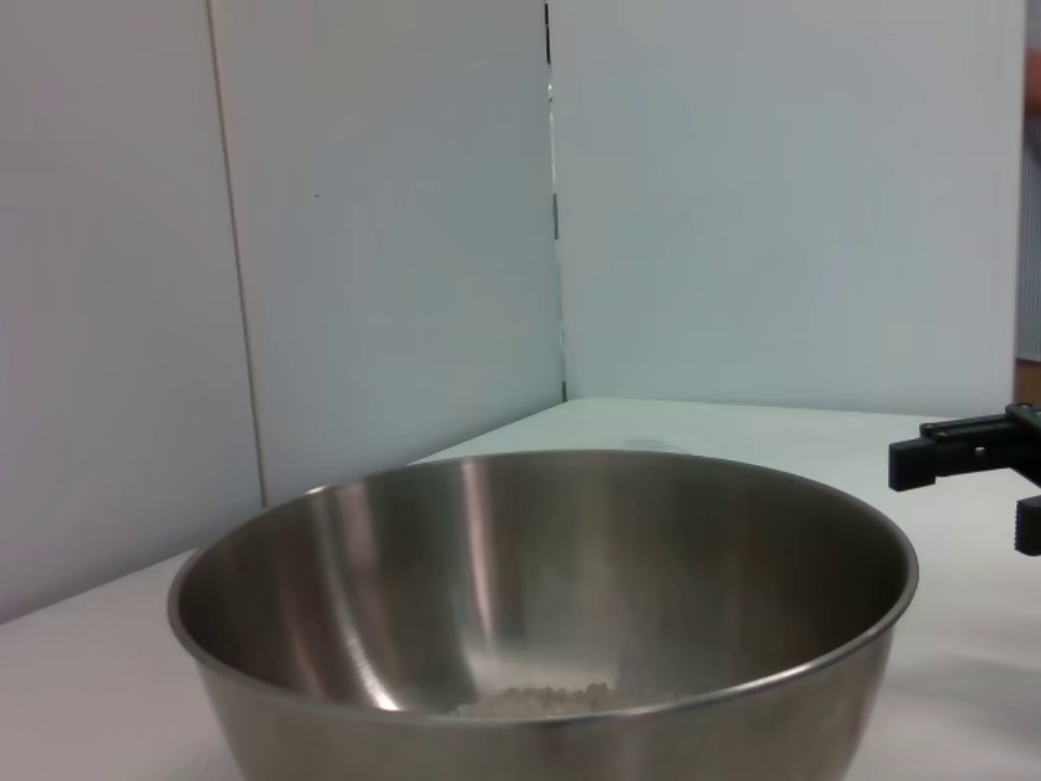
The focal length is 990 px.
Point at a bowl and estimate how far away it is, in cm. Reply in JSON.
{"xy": [490, 555], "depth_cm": 40.8}
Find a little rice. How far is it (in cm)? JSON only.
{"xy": [537, 702], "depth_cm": 38.5}
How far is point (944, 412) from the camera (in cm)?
82.9
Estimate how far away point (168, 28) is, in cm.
59.3
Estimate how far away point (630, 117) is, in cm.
92.7
